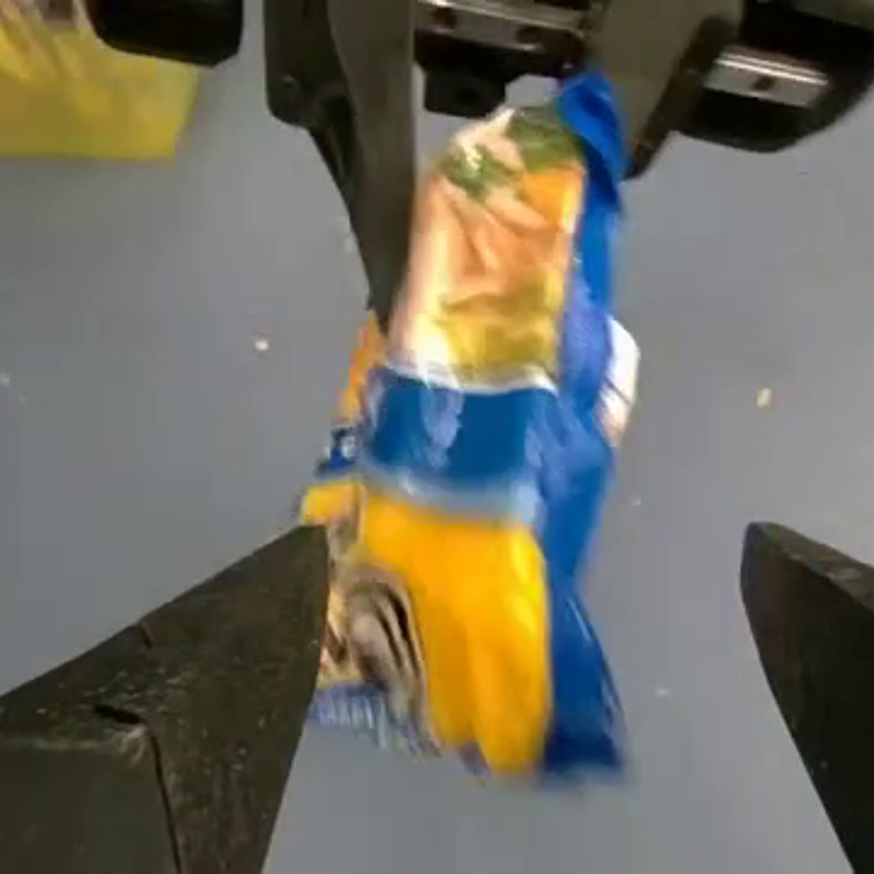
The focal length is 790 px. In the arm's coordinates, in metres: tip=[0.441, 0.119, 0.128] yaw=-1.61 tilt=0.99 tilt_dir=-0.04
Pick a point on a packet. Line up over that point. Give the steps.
Packet: at (486, 438)
Going straight down, the gripper lands at: (549, 609)
Gap right in the image ≈ -0.010 m
Gap up in the image ≈ 0.020 m
Image right, in the arm's axes = (cos(yaw), sin(yaw)) = (cos(-1.61), sin(-1.61)) = (-0.039, -0.999)
Image up, in the arm's axes = (-sin(yaw), cos(yaw)) = (0.999, -0.039)
Move = gap right * image right + gap up * image up = -0.010 * (-0.039, -0.999) + 0.020 * (0.999, -0.039) = (0.020, 0.009) m
Target = tip + move = (0.441, 0.119) + (0.020, 0.009) = (0.461, 0.128) m
Distance to move = sqrt(0.020^2 + 0.009^2) = 0.022 m
Lined up already (within 0.02 m)? 0.022 >= 0.02, so no
